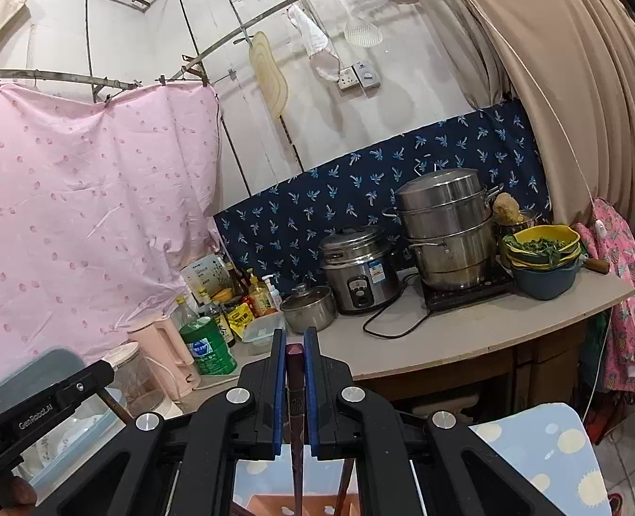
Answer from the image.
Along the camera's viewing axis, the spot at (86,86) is 30.8 inches out.
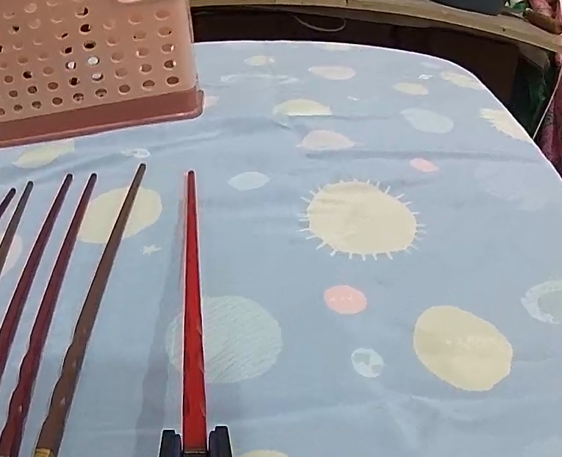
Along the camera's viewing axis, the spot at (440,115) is 14.8 inches out.
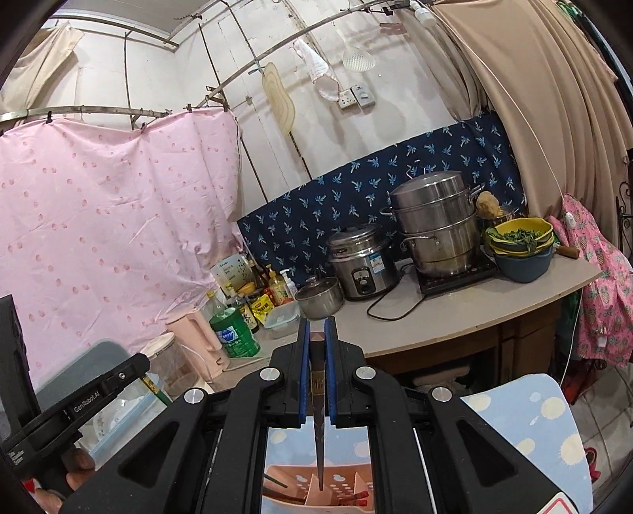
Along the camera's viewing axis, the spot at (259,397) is 2.6 inches out.
